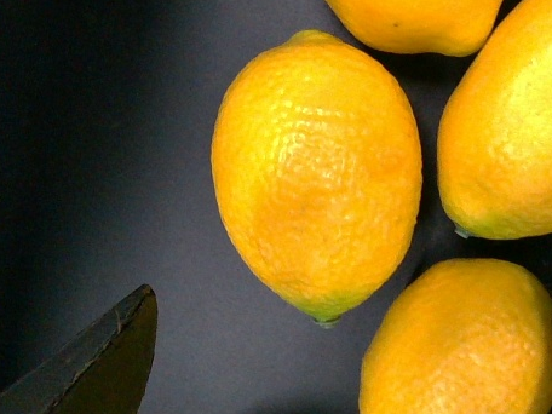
A grasp on the lemon located at column 318, row 155 requires a jaw opening of about 6.9 cm.
The distance separating the lemon located at column 318, row 155 and the smaller plain yellow fruit located at column 461, row 374 is roughly 7.1 cm.
The camera is separated from the smaller plain yellow fruit located at column 461, row 374 by 13.0 cm.
